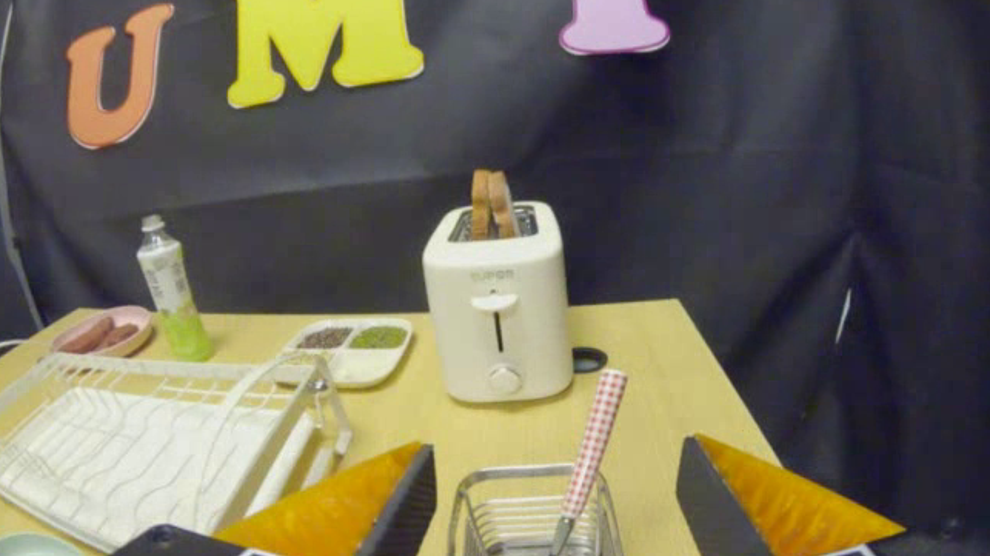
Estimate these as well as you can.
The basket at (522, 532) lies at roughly 26 cm from the camera.
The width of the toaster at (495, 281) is 12 cm.
